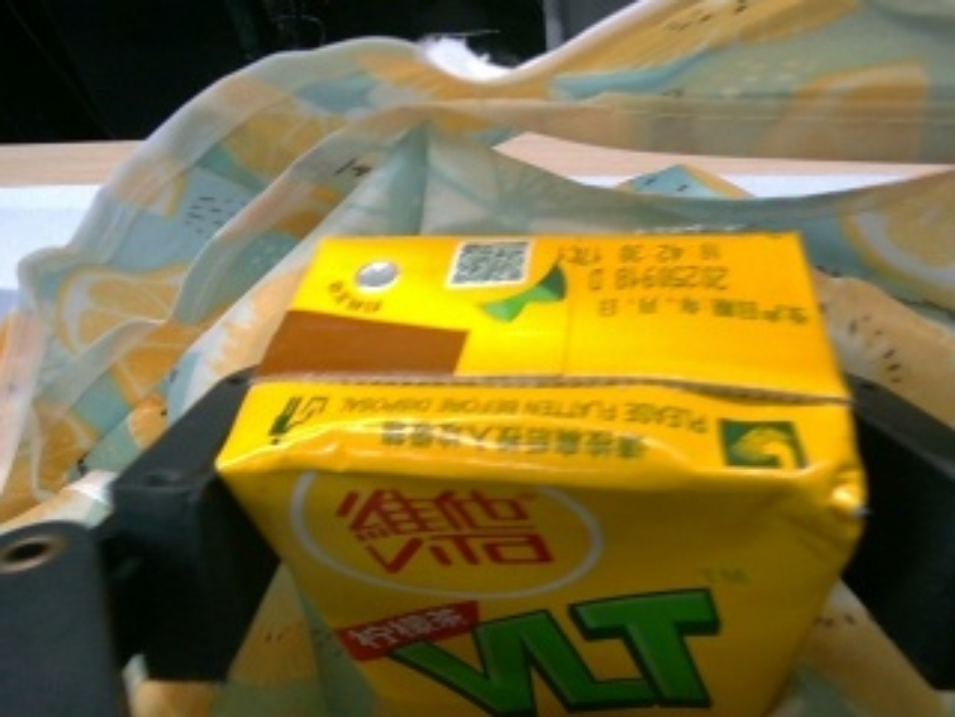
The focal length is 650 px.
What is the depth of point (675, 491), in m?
0.056
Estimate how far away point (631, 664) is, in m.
0.076
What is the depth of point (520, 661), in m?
0.079
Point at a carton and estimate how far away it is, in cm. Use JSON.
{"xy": [553, 449], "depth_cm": 5.7}
